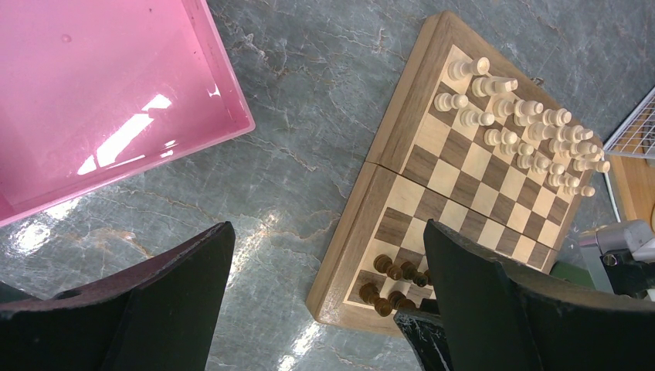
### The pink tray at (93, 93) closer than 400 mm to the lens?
Yes

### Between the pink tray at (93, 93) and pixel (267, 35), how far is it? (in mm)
122 mm

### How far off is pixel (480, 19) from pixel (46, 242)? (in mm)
400 mm

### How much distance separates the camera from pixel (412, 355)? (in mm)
373 mm

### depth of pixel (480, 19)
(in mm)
323 mm

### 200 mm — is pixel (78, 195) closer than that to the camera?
Yes

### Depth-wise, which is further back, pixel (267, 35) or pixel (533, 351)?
Pixel (267, 35)

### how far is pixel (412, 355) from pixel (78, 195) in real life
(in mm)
355 mm

